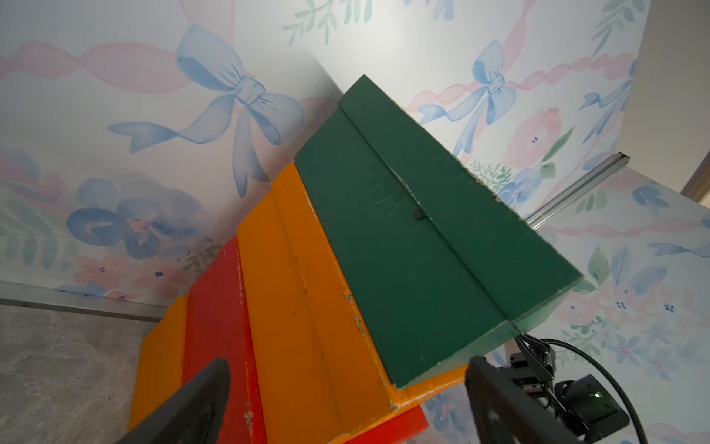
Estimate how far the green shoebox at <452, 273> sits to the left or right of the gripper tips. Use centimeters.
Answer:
6.3 cm to the right
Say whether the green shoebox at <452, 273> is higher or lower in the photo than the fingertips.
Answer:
higher
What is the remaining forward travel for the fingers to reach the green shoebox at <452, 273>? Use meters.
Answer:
about 0.062 m
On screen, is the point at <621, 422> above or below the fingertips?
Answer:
below
